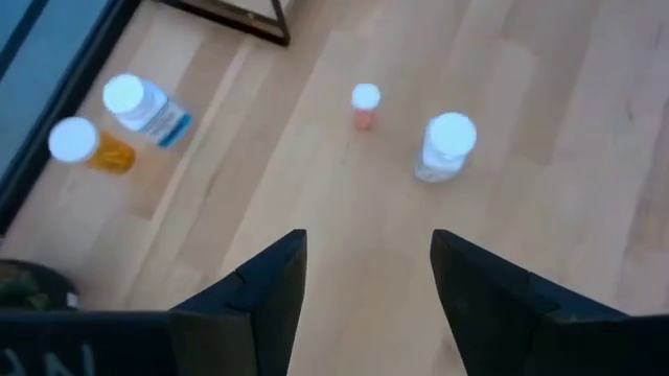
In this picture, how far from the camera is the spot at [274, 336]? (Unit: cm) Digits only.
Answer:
7.4
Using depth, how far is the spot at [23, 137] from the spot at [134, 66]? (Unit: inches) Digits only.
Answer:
5.6
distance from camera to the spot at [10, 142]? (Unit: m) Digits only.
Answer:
0.375
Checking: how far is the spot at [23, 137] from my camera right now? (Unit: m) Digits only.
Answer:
0.376
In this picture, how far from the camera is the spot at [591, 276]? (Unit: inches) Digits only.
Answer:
13.2
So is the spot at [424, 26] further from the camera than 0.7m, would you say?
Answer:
no
